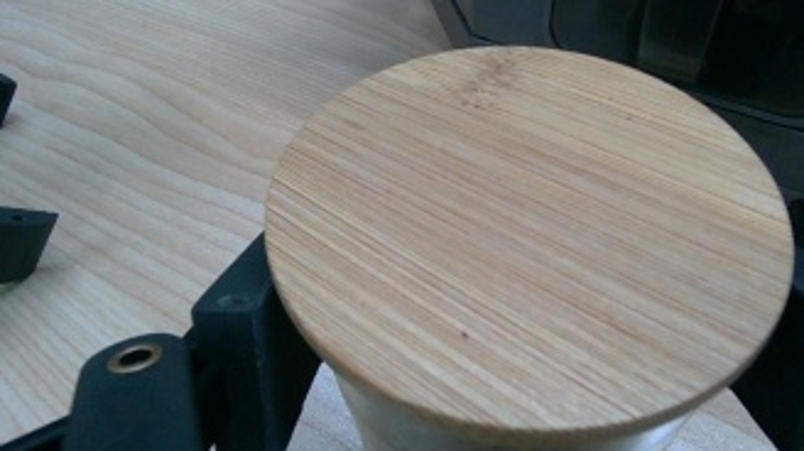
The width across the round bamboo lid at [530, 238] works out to 5.5 centimeters.
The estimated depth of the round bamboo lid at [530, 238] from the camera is 5.7 centimeters.
